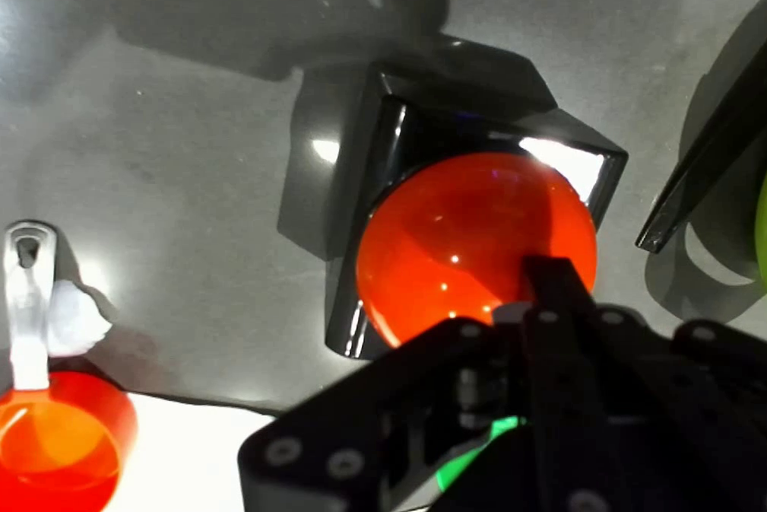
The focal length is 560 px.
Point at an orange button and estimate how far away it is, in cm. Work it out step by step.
Location: (489, 210)
Edge pixels: (356, 276), (582, 203)
Size in the image = sqrt((582 - 356)^2 + (276 - 203)^2) = 237 px
Physical size: about 8.0 cm
Depth = focal length * physical size / size in the image = 560 * 8.0 / 237 = 18.9 cm
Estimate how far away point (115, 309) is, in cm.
28.6
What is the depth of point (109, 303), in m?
0.284
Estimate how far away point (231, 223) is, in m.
0.275
